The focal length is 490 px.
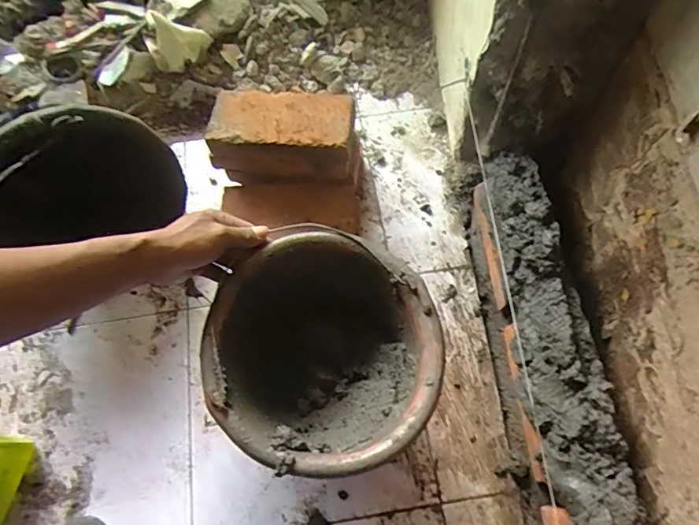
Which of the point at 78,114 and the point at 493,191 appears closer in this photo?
the point at 78,114

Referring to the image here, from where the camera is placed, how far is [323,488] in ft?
1.975

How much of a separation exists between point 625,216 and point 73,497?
741mm

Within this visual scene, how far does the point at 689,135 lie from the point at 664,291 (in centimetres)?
15.7

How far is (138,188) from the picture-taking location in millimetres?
726

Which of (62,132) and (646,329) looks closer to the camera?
(646,329)

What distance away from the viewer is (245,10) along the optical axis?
35.21 inches

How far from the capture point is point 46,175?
0.677 meters

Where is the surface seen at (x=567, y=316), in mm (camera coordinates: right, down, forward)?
(253, 63, 568)

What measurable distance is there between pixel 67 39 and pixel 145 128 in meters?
0.327

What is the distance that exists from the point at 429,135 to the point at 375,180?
12.8 centimetres

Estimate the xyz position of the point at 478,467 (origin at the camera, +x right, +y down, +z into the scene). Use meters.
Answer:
(0.162, 0.255, 0.609)

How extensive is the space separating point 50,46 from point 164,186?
319mm

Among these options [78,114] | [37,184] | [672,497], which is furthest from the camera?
[37,184]

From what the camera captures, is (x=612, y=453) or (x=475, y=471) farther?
(x=475, y=471)

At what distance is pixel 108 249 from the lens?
1.481 feet

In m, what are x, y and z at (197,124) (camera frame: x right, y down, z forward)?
(-0.260, -0.237, 0.836)

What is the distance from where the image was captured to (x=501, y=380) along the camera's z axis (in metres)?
0.654

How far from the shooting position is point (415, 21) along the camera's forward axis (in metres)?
0.897

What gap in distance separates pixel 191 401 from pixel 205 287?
0.165 m

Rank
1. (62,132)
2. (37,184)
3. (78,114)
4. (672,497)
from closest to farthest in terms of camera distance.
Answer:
(672,497) < (78,114) < (62,132) < (37,184)

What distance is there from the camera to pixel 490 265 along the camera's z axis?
0.683 metres

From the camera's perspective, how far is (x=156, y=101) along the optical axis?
844 mm
